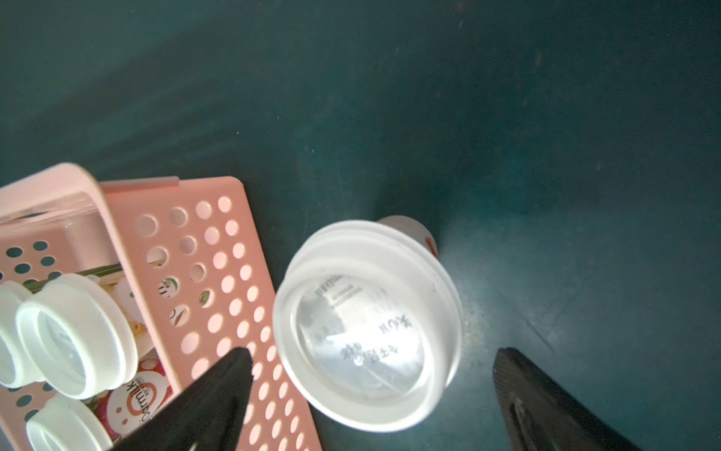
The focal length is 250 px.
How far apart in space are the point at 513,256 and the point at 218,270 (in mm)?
167

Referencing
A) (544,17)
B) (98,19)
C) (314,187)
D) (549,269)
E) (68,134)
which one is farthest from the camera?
(68,134)

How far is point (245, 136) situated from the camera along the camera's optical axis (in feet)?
0.564

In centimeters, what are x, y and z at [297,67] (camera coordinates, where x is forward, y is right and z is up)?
(15.0, -4.1, 8.6)

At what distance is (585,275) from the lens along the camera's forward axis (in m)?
0.130

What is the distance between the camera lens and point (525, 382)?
7.7 centimetres

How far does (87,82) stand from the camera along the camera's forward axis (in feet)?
0.680

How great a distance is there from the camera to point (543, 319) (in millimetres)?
140

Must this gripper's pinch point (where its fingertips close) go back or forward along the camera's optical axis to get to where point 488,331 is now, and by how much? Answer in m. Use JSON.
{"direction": "forward", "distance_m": 0.056}

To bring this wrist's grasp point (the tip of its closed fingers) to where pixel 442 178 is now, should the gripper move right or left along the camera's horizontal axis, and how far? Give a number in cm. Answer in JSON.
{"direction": "right", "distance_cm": 4.2}

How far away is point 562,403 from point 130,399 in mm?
314

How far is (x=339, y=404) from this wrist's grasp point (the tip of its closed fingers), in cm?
1.8

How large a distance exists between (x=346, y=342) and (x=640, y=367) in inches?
6.19

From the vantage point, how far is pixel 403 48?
0.131 m

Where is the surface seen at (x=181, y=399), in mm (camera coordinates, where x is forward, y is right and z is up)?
(68, -49, -45)

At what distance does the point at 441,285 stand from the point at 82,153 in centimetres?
32.8

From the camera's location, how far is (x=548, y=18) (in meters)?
0.111

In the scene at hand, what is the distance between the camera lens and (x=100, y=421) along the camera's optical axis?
19.8cm

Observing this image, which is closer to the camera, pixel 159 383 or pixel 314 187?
pixel 314 187

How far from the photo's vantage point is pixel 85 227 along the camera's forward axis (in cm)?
24.5

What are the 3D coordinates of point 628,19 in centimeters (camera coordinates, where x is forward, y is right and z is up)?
(10.3, 10.8, 7.7)

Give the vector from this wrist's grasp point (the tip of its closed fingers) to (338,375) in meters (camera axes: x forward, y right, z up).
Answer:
(0.003, -0.011, -0.005)

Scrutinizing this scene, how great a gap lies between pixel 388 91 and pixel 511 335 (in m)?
0.147

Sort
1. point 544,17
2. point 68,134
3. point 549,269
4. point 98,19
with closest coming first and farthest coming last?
point 544,17, point 549,269, point 98,19, point 68,134

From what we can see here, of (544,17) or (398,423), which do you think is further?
(544,17)
